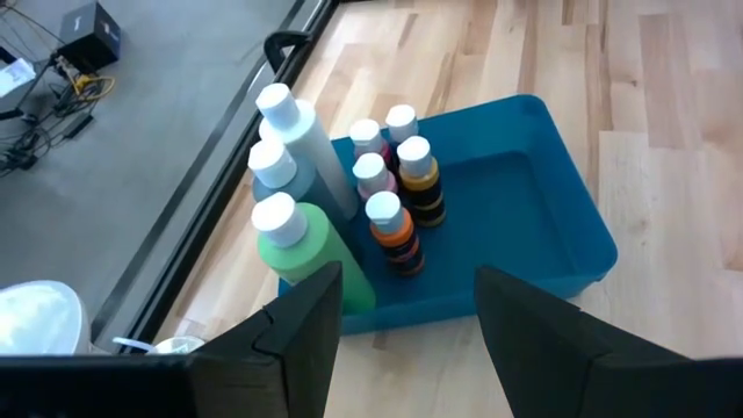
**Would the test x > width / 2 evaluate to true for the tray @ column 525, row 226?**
Yes

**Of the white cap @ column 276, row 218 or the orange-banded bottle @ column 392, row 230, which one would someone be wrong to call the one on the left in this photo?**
The orange-banded bottle

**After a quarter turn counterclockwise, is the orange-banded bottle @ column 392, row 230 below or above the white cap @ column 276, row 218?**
Above

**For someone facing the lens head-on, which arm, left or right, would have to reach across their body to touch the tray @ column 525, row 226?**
Right

